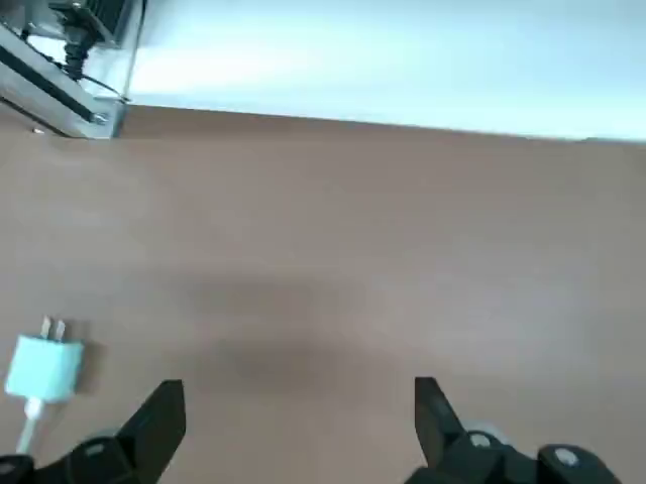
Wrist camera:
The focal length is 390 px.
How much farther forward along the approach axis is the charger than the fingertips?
14.0 cm
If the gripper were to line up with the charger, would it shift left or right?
Left
